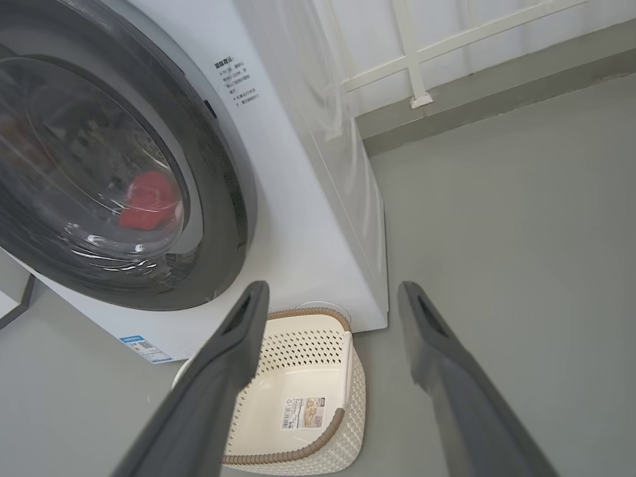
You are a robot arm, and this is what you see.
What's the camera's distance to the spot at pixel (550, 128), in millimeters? 921 mm
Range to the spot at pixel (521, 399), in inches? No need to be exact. 17 in
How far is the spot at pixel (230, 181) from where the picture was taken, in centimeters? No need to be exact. 37 cm
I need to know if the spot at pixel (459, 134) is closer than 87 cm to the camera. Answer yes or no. no
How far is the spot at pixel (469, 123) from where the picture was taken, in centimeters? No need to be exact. 113 cm
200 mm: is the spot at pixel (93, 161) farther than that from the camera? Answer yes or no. yes
